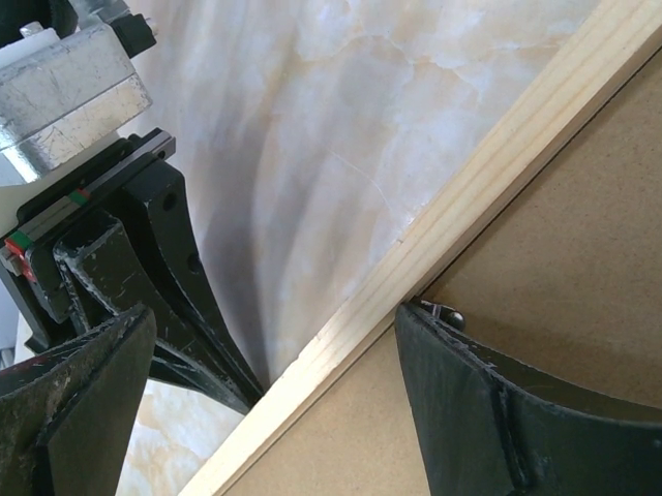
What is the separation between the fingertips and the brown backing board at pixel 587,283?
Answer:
9.0 cm
